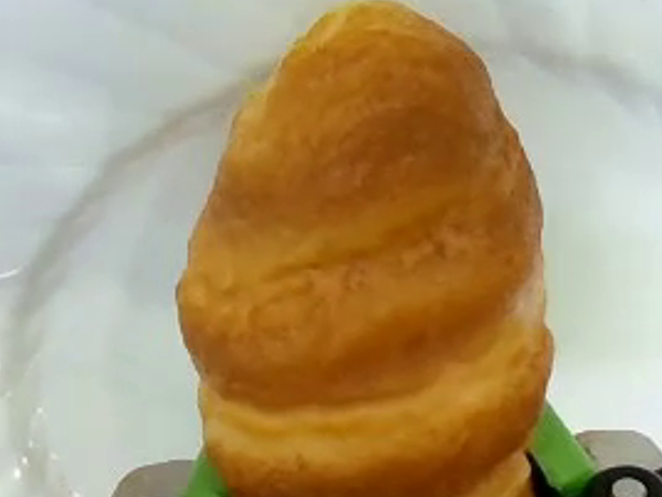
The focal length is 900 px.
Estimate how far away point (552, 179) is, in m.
0.134
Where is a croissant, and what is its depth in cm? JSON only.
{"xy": [369, 330], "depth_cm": 10.0}
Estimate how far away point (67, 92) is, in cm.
11.8
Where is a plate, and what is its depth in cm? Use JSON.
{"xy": [13, 107], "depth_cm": 11.8}
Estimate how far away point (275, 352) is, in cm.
10.2
